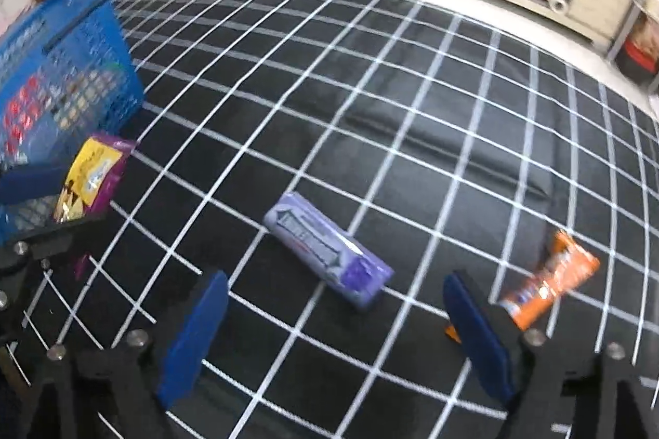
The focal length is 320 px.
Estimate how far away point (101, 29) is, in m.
0.178
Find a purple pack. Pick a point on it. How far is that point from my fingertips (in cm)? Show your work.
Where the fingertips would meet: pixel (337, 274), depth ≈ 12.9 cm
Purple pack: pixel (329, 248), depth ≈ 17.4 cm
Forward = object depth - fingertip depth = 17.4 - 12.9 = 4.5 cm
Right of the fingertips ≈ -0.4 cm
Down from the fingertips ≈ -0.3 cm
Straight-line distance = √(forward² + right² + down²) = √(4.5² + (-0.4)² + (-0.3)²) = 4.5 cm
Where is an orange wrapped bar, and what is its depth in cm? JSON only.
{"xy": [548, 280], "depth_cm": 15.1}
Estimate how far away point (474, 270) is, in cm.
18.4
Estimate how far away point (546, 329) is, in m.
0.160
